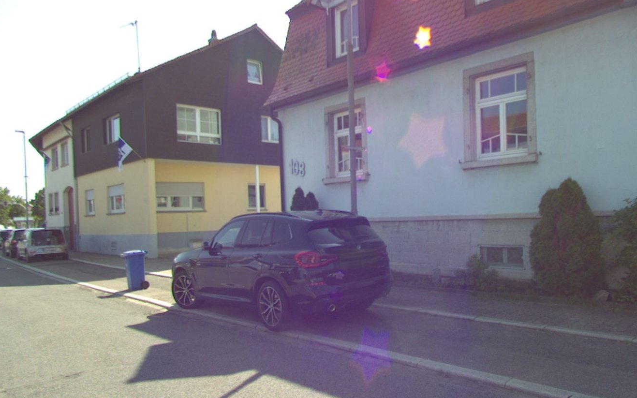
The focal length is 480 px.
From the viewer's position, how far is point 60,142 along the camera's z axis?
29811 millimetres

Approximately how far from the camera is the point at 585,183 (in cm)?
784

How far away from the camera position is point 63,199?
30271mm

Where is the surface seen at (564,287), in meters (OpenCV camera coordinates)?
(3.91, 1.37, 7.42)

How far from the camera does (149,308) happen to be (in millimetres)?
9538

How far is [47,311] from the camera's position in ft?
31.6

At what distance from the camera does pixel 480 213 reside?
30.4 ft

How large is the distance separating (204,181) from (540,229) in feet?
60.4

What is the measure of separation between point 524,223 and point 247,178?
17877 millimetres

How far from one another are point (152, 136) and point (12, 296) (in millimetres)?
10138

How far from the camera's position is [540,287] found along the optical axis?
8212mm

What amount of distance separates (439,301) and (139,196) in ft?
54.8

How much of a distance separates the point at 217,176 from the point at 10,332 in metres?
16.7

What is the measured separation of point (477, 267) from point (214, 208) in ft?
56.6

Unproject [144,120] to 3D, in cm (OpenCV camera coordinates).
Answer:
(-725, -318, 2083)

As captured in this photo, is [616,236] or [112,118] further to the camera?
[112,118]

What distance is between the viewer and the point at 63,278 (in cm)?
1560

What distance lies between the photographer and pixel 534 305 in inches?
285

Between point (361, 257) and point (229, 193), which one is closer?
point (361, 257)

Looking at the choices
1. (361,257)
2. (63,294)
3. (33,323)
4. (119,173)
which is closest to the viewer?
(361,257)

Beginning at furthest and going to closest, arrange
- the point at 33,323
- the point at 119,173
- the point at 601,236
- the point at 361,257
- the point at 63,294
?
the point at 119,173
the point at 63,294
the point at 33,323
the point at 601,236
the point at 361,257

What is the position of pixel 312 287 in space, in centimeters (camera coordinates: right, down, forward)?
(-7, 113, 622)
